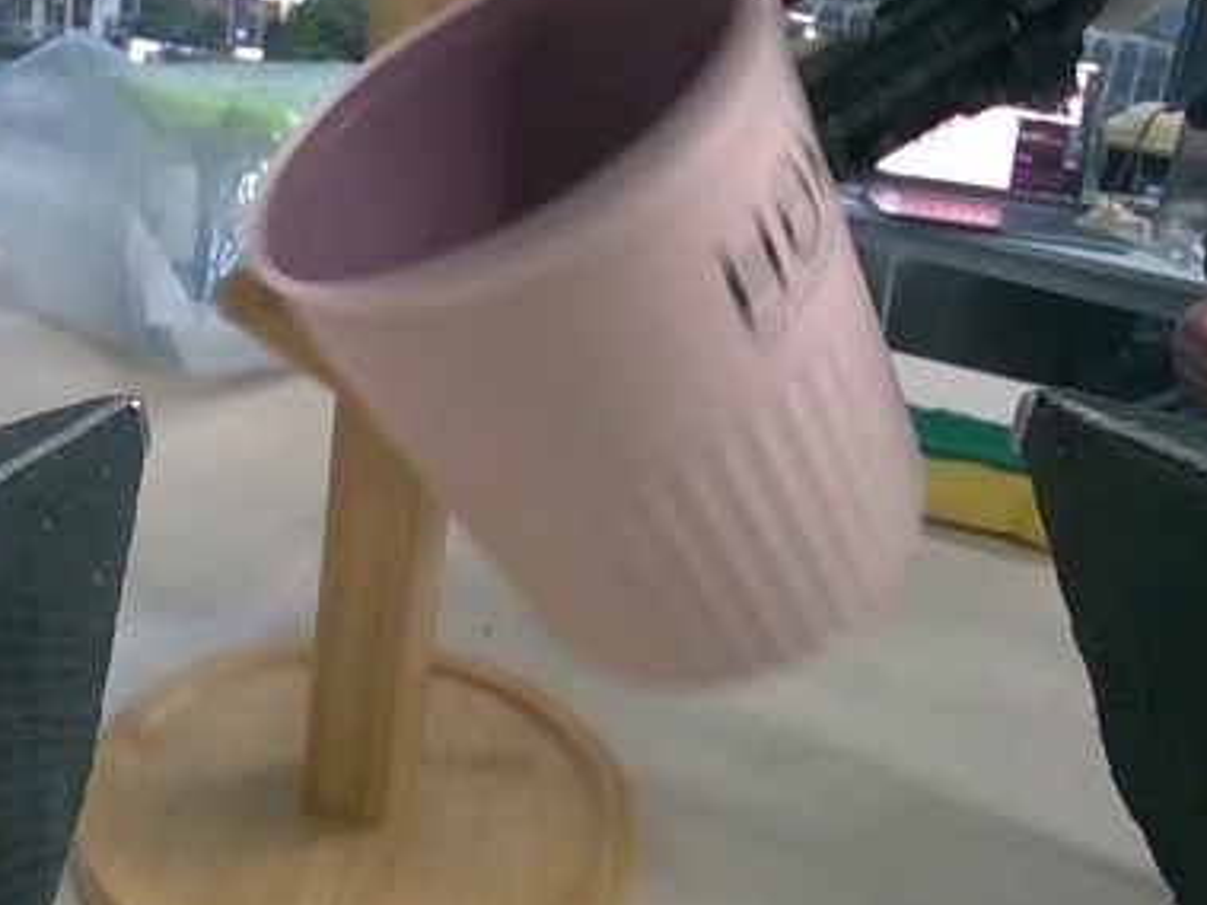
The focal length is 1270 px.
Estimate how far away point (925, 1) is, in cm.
24.2
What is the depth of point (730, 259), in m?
0.16
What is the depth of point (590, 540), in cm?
18.4
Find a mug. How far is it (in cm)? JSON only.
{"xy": [558, 243], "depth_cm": 15.4}
